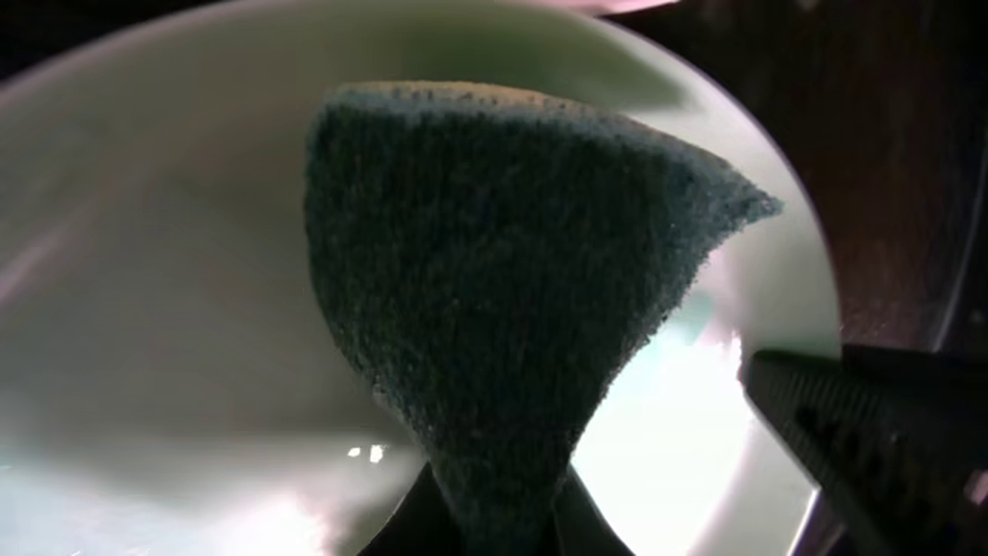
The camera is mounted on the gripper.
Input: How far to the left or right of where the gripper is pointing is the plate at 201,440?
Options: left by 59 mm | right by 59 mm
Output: left by 59 mm
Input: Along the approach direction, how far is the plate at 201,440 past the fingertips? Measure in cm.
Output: 0.5 cm.
